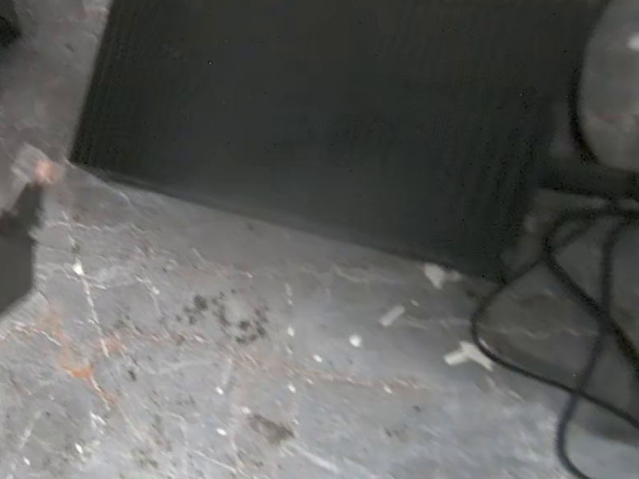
Is the spot at 164,51 less than 20 in from the camera? (yes/no) Answer: yes
From this vantage point, how far off is the spot at 514,154? No need to be exact. Answer: about 7 in
Please compute the straight-line distance between the spot at 70,68 and the spot at 514,154. No need to be exact. Answer: about 7 in
What is the distance between the camera and the spot at 238,36? No need to be exact. Answer: about 7 in
Roughly how far is the spot at 164,51 from the spot at 502,293 in the actual scene? No need to be exact. Answer: about 5 in
Does the spot at 502,293 sit beyond the 10 in mark from the camera? (yes/no) Answer: no
